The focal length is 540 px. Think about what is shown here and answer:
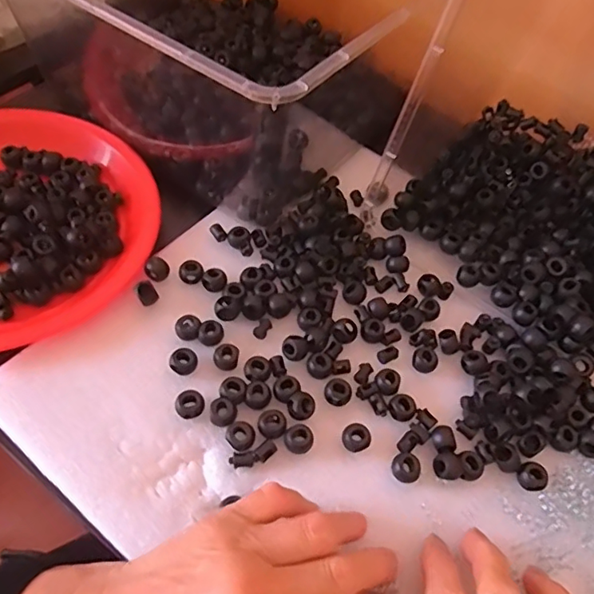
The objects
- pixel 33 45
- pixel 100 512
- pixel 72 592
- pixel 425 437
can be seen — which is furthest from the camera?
pixel 33 45

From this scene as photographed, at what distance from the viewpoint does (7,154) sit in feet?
1.47

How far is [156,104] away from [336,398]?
0.950 ft

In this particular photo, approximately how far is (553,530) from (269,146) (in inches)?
13.71

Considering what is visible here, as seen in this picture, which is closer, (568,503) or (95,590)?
(95,590)

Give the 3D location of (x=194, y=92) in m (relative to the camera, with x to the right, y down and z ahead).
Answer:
(-0.088, -0.176, 0.462)

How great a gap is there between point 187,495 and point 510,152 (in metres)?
0.37

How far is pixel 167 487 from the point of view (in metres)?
0.32

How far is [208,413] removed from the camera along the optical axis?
340 mm

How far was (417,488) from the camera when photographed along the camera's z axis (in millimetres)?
327

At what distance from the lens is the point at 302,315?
382mm

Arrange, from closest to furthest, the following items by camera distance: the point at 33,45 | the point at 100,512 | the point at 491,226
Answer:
the point at 100,512
the point at 491,226
the point at 33,45

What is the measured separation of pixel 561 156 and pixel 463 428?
0.25 metres

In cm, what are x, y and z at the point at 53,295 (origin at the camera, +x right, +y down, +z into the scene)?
(-17.2, -0.1, 38.2)

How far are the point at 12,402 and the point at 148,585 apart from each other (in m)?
0.15

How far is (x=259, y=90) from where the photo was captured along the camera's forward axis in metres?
0.31

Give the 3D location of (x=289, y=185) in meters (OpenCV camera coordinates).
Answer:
(-0.006, -0.092, 0.444)

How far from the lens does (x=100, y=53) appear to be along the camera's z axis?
485 millimetres

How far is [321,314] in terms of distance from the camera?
1.252ft

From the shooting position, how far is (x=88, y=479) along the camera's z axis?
0.31 m

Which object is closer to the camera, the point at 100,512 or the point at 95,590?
the point at 95,590

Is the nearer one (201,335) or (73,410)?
(73,410)

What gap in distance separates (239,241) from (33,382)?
0.565 ft
